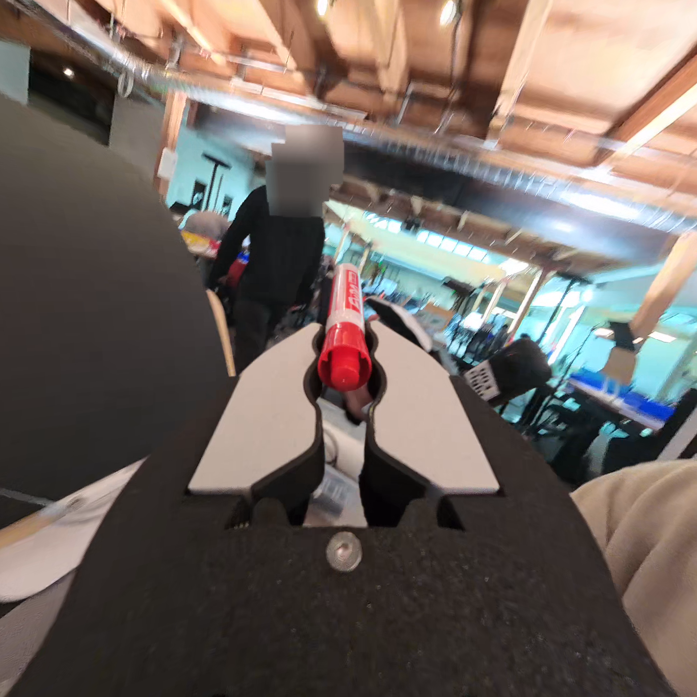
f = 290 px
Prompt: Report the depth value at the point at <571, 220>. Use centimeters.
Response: 370.1cm.

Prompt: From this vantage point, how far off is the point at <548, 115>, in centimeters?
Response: 328.5cm.

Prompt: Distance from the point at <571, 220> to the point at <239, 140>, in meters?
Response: 5.037m.

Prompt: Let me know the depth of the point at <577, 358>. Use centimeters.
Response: 348.0cm.

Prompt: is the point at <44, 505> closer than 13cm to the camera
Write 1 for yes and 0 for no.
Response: 0

